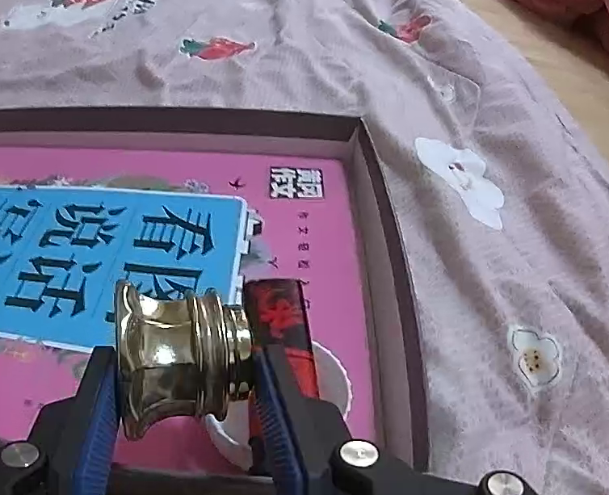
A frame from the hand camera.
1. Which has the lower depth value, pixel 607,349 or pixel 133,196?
pixel 607,349
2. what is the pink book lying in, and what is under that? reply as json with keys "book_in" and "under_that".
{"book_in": "shallow box or tray", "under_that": "patterned fabric"}
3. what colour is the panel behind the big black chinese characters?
bright blue
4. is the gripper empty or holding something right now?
it's holding a shiny brass-coloured object between its fingers.
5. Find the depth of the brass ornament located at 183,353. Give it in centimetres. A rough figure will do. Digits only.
11
